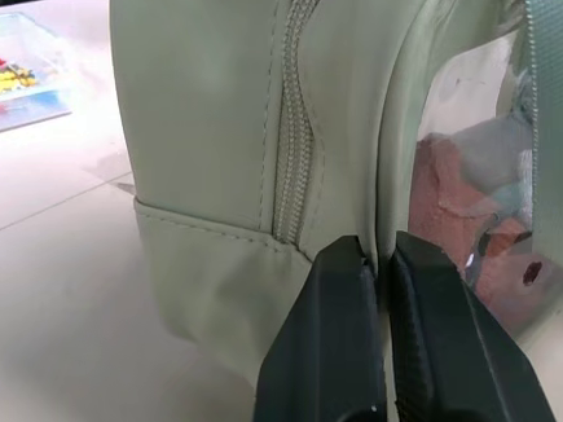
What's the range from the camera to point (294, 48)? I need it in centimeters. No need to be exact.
Approximately 11 centimeters
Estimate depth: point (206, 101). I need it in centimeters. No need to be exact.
Approximately 13 centimeters
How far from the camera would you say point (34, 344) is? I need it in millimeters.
Approximately 201 millimeters
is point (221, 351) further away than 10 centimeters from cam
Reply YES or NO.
YES
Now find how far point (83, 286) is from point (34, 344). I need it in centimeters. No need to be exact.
Approximately 3 centimeters
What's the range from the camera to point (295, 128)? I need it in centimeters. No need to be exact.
Approximately 12 centimeters
